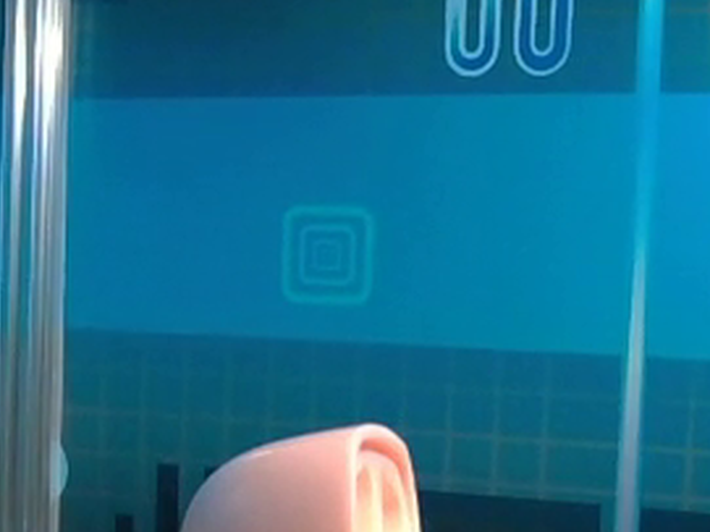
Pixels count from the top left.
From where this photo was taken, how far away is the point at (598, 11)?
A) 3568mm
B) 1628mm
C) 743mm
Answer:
C
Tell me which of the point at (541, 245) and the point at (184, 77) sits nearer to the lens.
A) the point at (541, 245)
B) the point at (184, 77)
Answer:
A
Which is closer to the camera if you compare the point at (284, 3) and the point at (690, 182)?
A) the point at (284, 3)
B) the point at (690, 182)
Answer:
B
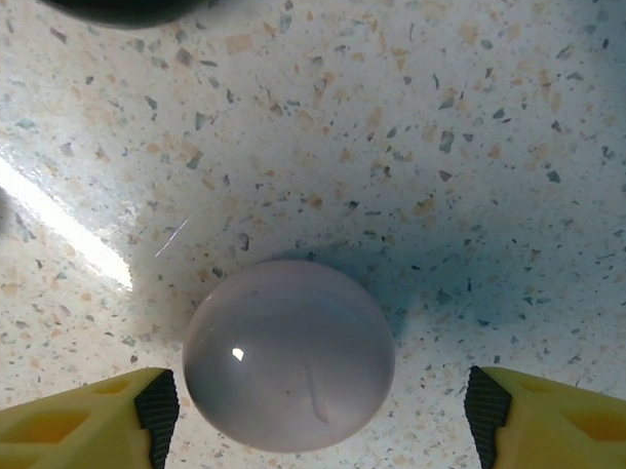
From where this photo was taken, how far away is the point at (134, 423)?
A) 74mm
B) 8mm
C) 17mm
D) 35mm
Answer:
A
